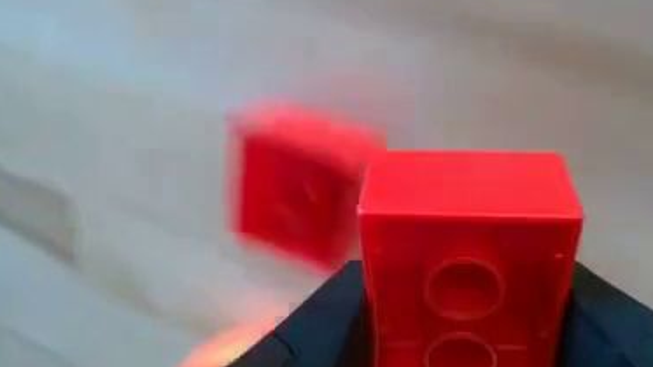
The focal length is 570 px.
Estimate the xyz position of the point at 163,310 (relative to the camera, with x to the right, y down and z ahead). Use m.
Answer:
(-0.057, 0.045, 0.211)

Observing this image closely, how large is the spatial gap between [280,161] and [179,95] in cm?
5.3

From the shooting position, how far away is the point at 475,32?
0.411ft

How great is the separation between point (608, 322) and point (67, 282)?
0.21 metres

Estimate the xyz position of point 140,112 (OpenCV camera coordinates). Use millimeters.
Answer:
(-55, -21, 180)

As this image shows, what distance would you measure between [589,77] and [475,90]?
1.00 inches

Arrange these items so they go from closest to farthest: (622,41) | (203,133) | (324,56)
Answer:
1. (622,41)
2. (324,56)
3. (203,133)

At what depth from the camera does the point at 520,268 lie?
7.8 centimetres

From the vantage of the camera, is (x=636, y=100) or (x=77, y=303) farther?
(x=77, y=303)

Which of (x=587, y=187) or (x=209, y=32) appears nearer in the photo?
(x=587, y=187)

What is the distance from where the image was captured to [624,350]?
65mm

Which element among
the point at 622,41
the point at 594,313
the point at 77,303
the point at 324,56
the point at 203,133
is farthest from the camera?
the point at 77,303

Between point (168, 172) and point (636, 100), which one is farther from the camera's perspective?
point (168, 172)

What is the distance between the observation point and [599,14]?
11.2 centimetres

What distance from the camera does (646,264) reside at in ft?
0.41

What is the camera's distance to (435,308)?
0.08m

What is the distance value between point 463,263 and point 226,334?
0.450 feet

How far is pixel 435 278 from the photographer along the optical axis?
0.267ft

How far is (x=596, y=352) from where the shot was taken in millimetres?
69

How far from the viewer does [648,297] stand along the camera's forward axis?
0.13 meters

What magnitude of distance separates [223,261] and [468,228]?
124mm

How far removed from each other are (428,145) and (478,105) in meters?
0.02

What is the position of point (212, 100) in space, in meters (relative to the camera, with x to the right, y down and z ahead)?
(-0.031, -0.024, 0.166)
